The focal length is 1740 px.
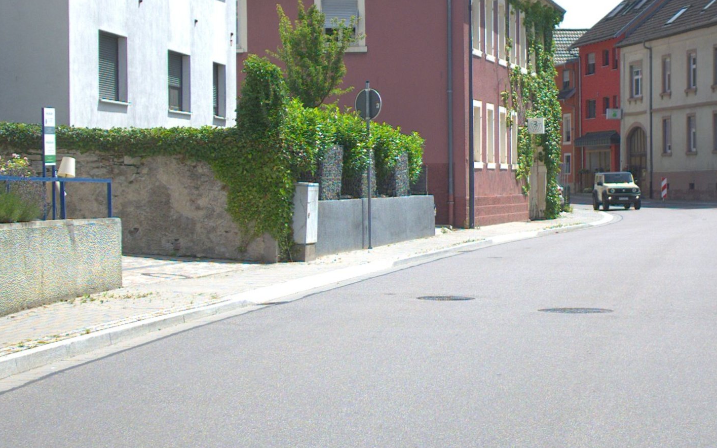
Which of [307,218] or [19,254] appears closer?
[19,254]

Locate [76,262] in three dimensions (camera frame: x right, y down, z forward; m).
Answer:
(-2.99, 0.40, 18.44)

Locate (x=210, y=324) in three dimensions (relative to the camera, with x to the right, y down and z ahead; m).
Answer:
(-1.42, 0.96, 16.75)

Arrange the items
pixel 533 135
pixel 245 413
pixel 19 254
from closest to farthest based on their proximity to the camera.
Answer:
pixel 245 413 → pixel 19 254 → pixel 533 135

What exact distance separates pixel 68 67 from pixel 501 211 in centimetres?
2167

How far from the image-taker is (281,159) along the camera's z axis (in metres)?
27.8

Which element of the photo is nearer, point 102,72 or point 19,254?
point 19,254

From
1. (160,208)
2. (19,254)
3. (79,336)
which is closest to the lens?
(79,336)

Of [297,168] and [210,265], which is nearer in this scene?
[210,265]

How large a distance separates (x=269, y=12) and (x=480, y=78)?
5.94m

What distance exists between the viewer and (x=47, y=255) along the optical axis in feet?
57.2

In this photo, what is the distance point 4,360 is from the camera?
12814 mm

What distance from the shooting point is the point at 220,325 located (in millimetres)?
16574

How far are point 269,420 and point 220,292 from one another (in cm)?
947

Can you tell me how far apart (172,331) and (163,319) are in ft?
1.04

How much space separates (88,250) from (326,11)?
22.4 meters

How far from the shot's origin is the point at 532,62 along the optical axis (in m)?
54.8

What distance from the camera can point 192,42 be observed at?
3672 centimetres

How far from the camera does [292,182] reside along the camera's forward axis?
27.8 meters

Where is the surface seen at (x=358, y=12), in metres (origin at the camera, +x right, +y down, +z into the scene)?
(0.00, -5.63, 46.64)

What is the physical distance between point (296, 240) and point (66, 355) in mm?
14345

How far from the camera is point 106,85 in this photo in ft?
102

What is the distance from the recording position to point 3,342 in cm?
1403
